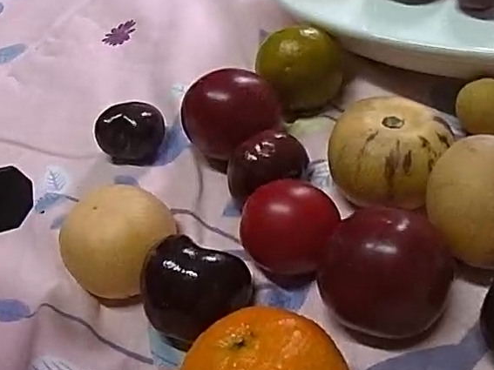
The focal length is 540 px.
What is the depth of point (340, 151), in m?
0.182
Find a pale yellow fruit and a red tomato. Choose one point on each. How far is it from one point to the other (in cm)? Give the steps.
Pale yellow fruit: pixel (108, 236), depth ~ 17.3 cm
Red tomato: pixel (287, 216), depth ~ 17.0 cm
Offset in the image plane ~ 6.3 cm
Depth offset = 17.3 - 17.0 = 0.3 cm
Distance = sqrt(offset in the image plane**2 + depth offset**2) = sqrt(6.3**2 + 0.3**2) = 6.3 cm
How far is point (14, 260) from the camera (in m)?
0.205
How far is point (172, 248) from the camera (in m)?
0.164
